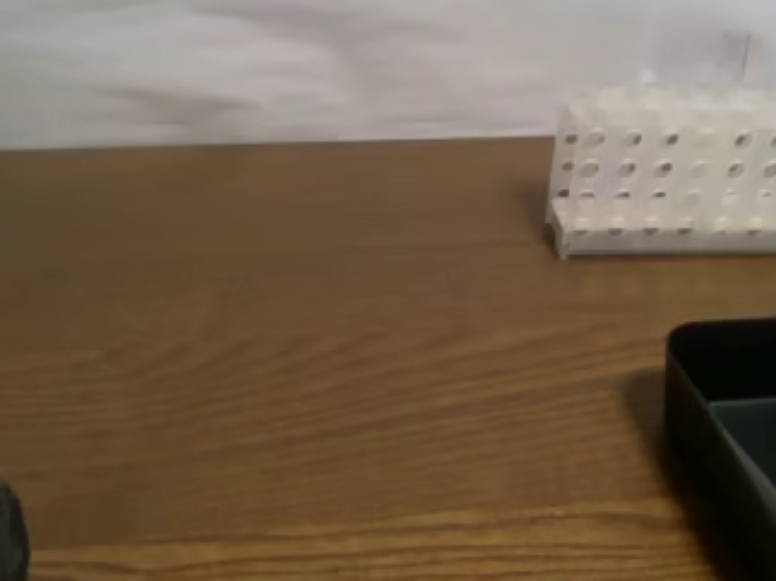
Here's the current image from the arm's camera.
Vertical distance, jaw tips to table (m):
0.170
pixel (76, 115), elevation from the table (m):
0.025
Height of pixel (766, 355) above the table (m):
0.028
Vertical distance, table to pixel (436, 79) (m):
0.049
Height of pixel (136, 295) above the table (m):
0.000
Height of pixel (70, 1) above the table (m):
0.113
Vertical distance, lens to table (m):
0.250
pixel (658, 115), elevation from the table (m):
0.089
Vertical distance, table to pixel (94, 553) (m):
0.000
